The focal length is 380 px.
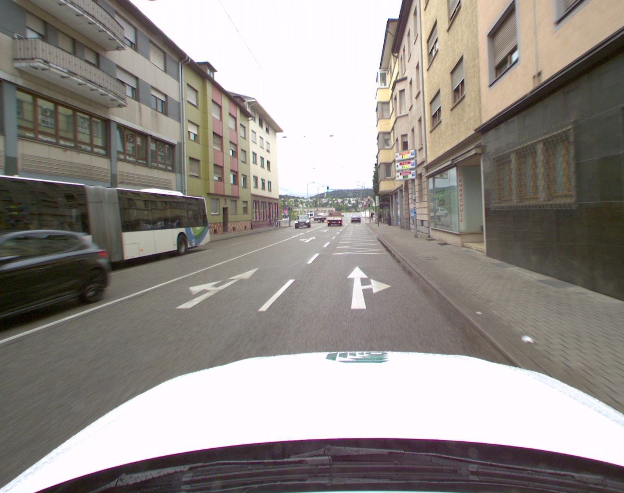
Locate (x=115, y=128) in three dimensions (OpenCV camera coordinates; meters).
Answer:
(-10.53, -6.37, 21.12)

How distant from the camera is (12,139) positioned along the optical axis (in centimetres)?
1527

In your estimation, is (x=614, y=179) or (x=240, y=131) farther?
(x=240, y=131)

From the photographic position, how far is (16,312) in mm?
5968

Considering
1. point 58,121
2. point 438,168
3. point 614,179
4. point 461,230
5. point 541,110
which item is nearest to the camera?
point 614,179

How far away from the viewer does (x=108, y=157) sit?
20928mm

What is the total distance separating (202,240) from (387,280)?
43.5 feet

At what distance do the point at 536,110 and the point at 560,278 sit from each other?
11.4ft

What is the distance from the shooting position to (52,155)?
1718 centimetres

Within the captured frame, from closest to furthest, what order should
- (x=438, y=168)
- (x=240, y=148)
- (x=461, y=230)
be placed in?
(x=461, y=230), (x=438, y=168), (x=240, y=148)

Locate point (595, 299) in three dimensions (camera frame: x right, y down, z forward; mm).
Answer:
(4540, 847, 5680)

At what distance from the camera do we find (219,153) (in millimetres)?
36026

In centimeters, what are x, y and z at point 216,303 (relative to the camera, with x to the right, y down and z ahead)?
(-173, 101, 743)

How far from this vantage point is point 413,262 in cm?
1133

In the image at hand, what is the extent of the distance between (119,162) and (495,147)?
19778 millimetres

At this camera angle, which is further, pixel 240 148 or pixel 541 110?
pixel 240 148

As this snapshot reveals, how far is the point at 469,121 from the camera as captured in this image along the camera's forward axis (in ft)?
38.9

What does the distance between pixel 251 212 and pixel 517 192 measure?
40.9 meters

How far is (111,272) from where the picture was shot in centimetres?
807

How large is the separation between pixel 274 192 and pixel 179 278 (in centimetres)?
5122

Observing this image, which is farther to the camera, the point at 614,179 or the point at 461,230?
the point at 461,230

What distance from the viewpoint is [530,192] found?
304 inches

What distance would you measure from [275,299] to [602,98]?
21.3 feet
